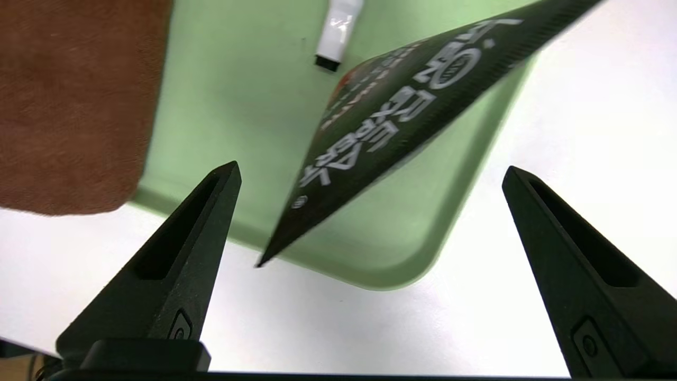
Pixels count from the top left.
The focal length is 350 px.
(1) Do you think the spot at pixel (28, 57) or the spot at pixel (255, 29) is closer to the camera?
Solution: spot at pixel (28, 57)
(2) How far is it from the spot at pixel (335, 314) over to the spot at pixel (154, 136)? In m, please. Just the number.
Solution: 0.151
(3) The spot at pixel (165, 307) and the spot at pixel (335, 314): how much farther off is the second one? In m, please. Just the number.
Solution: 0.149
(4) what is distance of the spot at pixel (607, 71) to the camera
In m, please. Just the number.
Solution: 0.178
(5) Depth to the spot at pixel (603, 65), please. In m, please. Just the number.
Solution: 0.178
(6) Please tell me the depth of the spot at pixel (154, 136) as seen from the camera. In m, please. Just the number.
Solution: 0.194
